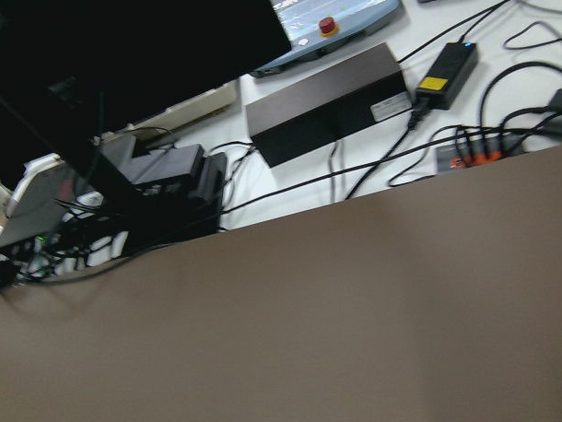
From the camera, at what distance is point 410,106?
0.595m

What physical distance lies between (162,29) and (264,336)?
0.361 meters

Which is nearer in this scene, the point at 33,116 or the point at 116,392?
the point at 116,392

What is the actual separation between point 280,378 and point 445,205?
0.691 ft

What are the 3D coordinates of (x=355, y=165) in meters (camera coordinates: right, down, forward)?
(0.096, -0.059, 0.553)

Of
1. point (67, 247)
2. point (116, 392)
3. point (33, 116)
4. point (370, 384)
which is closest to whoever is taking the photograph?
point (370, 384)

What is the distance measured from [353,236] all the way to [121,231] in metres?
0.410

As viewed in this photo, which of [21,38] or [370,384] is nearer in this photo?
[370,384]

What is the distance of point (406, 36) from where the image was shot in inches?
28.11

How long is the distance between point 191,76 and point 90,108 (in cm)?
14.0

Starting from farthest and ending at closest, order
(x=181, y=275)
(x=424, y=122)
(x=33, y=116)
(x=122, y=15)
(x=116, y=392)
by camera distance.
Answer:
(x=424, y=122) > (x=33, y=116) > (x=122, y=15) > (x=181, y=275) > (x=116, y=392)

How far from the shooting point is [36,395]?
13.33 inches

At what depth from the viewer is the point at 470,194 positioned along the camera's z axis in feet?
1.281

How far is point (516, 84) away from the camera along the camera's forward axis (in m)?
0.589

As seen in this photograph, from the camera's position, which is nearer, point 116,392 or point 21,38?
point 116,392

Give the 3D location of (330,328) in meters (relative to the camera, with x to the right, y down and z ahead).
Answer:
(0.038, 0.090, 0.329)

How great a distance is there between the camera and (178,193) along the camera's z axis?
24.30 inches

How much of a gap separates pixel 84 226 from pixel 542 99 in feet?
2.237

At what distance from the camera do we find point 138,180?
653 mm

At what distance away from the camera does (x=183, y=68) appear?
0.520m

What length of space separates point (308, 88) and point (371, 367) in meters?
0.422

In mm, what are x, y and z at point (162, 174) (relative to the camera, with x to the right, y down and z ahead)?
(-174, -54, 632)

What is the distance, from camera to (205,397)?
31.1cm
